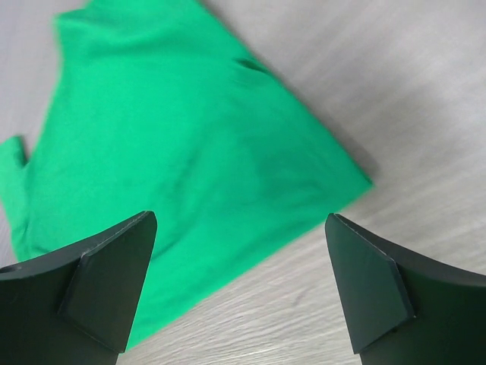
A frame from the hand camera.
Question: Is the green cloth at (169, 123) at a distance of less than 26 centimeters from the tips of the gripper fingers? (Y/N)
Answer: Y

